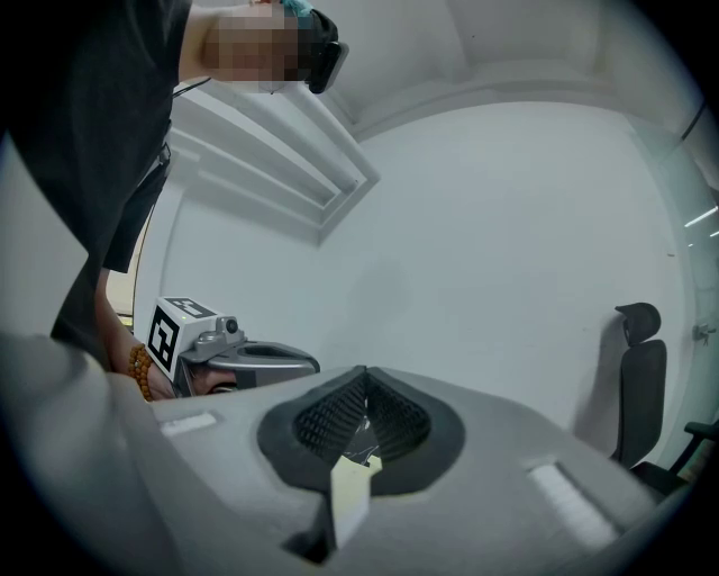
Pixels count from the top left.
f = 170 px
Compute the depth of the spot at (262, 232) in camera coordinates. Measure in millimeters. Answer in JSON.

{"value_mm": 971}

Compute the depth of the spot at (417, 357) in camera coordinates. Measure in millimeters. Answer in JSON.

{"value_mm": 800}

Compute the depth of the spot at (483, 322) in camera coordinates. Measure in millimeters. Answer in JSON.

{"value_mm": 658}

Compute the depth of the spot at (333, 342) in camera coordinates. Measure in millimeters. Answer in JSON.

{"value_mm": 1114}

